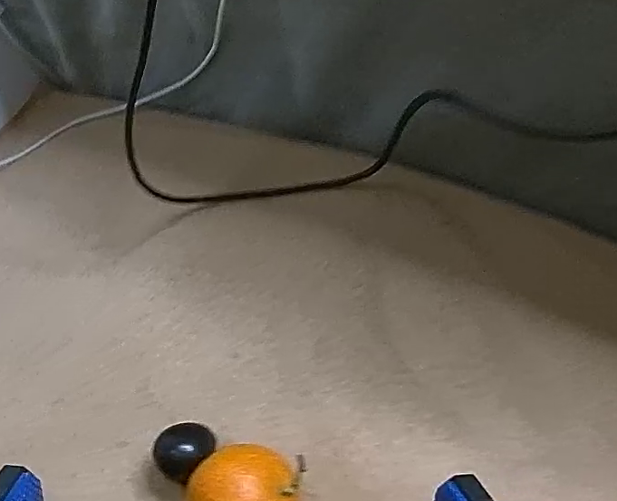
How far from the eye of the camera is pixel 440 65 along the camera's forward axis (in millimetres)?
208

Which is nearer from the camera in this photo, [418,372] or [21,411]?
[418,372]

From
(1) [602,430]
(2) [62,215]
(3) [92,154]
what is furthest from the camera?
(3) [92,154]

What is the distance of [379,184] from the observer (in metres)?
0.260

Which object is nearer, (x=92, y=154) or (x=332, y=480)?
(x=332, y=480)

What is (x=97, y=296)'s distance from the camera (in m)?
0.252

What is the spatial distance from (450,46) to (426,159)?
0.065 m

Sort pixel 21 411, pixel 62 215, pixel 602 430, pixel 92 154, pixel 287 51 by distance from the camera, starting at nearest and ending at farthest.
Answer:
pixel 602 430 → pixel 21 411 → pixel 287 51 → pixel 62 215 → pixel 92 154

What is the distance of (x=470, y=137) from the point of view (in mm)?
227

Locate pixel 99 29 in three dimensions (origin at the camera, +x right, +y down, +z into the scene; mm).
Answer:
(-121, -138, 302)

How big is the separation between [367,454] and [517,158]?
133 millimetres

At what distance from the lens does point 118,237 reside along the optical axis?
274 millimetres

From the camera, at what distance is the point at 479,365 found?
0.195m

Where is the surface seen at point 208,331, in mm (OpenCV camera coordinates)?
(-41, 33, 227)

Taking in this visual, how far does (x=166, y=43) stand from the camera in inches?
11.41

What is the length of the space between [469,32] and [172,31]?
0.162 m

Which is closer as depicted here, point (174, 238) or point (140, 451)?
point (140, 451)

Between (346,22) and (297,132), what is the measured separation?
0.274 feet

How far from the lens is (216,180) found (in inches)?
11.22

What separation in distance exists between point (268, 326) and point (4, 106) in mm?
288

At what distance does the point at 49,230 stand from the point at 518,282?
0.244m

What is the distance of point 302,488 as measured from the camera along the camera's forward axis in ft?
0.585

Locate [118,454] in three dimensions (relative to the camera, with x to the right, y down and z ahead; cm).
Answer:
(-7.4, 7.9, 19.8)
